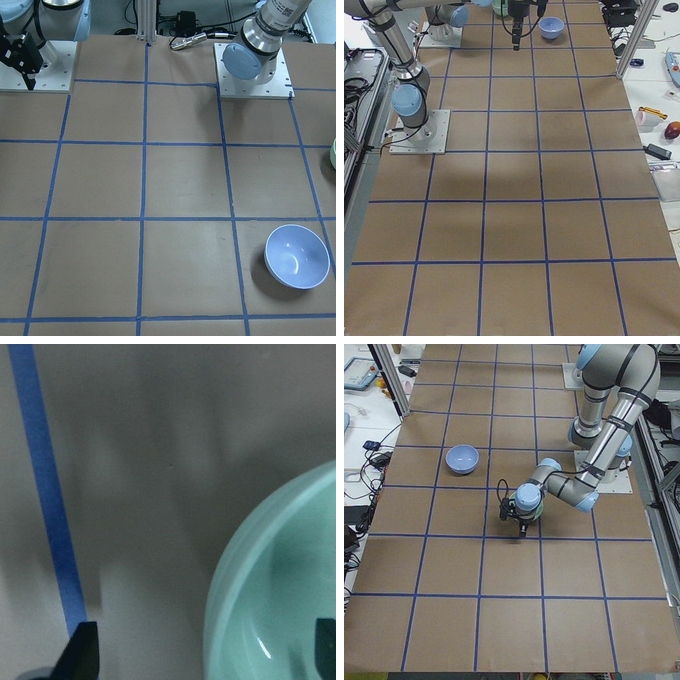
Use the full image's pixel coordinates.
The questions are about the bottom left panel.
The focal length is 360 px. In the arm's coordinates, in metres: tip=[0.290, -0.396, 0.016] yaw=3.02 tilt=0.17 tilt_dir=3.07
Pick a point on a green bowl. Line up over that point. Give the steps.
Green bowl: pixel (335, 561)
Spot straight below the gripper: (196, 612)
Offset right in the image ≈ 0.070 m
Offset up in the image ≈ 0.024 m
Image right, in the arm's axes = (cos(yaw), sin(yaw)) = (cos(3.02), sin(3.02)) = (-0.993, 0.121)
Image up, in the arm's axes = (-sin(yaw), cos(yaw)) = (-0.121, -0.993)
Move = offset right × image right + offset up × image up = 0.070 × (-0.993, 0.121) + 0.024 × (-0.121, -0.993) = (-0.072, -0.015) m
New position = tip + move = (0.290, -0.396) + (-0.072, -0.015) = (0.218, -0.411) m
Distance to move = √((-0.072)² + (-0.015)²) = 0.074 m
Lined up before the move (within 0.02 m)? 0.074 ≥ 0.02, so no
